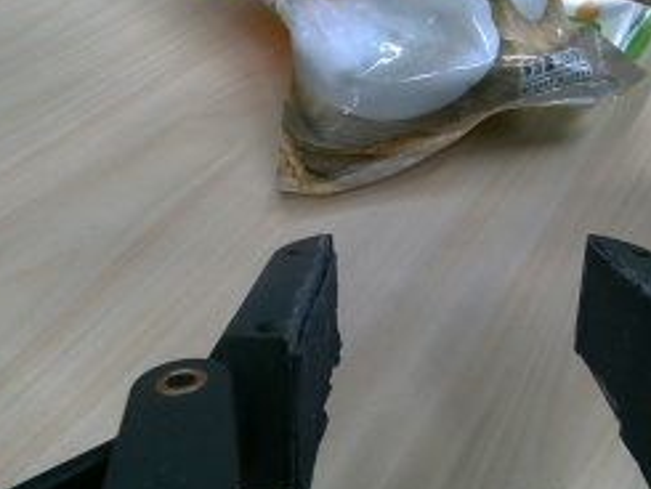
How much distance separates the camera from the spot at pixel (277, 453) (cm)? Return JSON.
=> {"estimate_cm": 7.7}
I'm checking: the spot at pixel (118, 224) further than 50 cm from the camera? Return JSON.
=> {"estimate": false}
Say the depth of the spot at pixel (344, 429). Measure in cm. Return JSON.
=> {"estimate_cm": 16.5}
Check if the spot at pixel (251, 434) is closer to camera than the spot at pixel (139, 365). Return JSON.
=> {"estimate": true}
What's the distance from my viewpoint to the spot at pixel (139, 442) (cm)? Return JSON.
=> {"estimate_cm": 6.1}
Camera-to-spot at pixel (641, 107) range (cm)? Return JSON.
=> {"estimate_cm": 24.7}
